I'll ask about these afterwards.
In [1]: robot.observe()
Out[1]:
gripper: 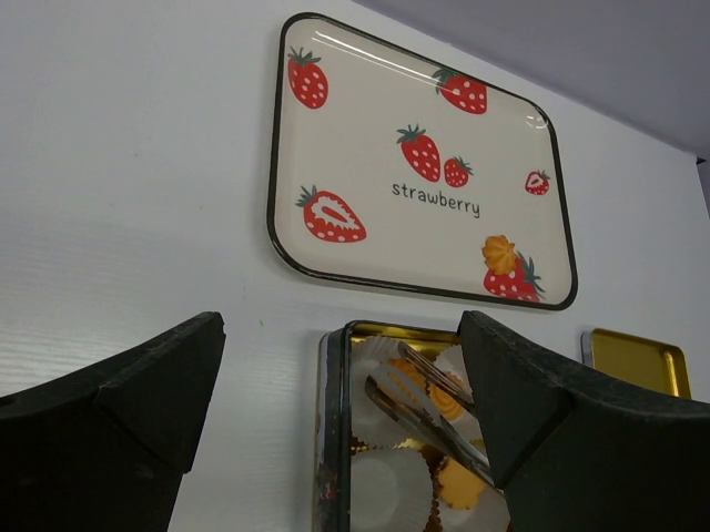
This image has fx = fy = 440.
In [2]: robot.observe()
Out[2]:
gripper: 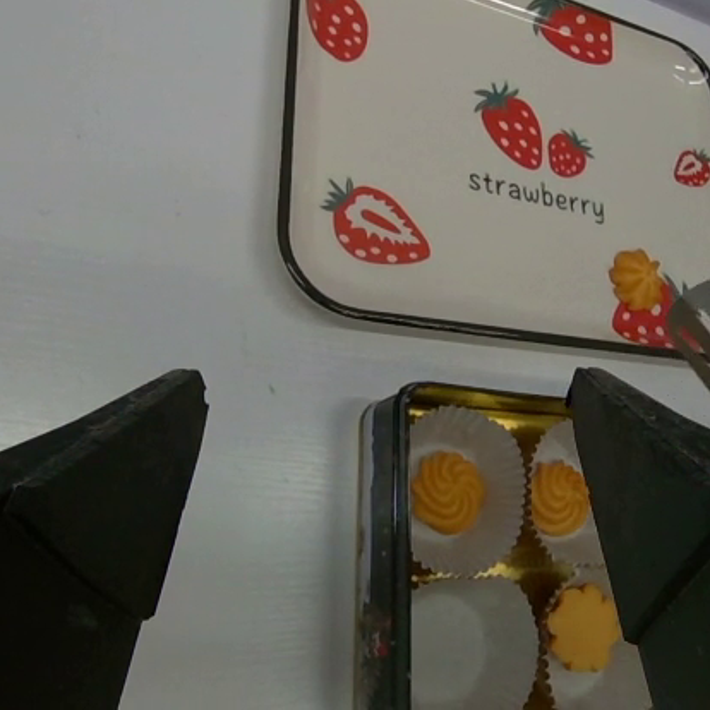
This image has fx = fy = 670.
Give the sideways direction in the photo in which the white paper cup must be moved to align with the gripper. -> left
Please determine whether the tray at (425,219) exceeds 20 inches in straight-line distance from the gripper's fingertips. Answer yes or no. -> no
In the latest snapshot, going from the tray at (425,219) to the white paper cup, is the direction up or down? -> down
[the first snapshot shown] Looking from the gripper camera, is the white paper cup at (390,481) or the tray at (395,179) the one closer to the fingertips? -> white paper cup
